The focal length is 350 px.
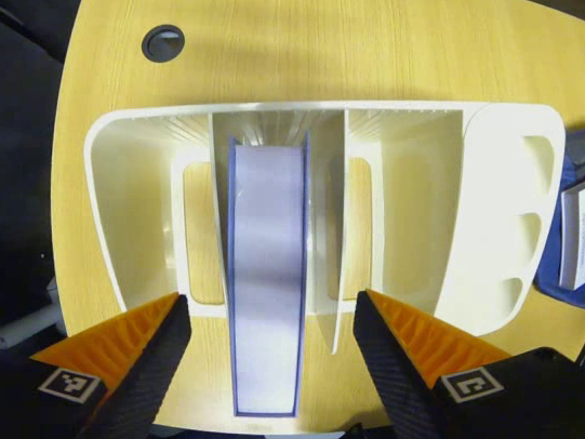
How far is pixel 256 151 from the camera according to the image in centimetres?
14.1

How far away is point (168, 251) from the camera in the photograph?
0.360 metres

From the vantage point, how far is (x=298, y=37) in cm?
34.5

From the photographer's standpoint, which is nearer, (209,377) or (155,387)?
(155,387)

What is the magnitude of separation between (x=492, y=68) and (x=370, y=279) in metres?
0.358

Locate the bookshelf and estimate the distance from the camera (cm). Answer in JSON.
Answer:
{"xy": [499, 200], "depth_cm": 22.4}

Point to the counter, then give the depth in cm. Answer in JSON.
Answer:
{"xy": [303, 27], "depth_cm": 34.3}

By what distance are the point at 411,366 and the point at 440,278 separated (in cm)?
17.3

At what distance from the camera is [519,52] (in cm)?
36.4

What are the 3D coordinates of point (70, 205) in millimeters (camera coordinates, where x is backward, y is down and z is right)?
(-351, -7, -265)

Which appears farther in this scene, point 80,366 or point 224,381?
point 224,381

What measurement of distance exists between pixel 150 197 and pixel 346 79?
0.259m

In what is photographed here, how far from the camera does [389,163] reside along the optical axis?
0.360 metres

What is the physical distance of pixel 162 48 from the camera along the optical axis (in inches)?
13.02

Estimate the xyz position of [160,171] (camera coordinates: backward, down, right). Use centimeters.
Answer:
(-32.8, -5.2, -13.5)

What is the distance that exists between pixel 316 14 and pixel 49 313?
1.193 metres

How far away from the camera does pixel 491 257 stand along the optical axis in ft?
0.801

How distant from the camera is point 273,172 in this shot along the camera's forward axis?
0.463 feet

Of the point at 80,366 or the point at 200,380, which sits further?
the point at 200,380
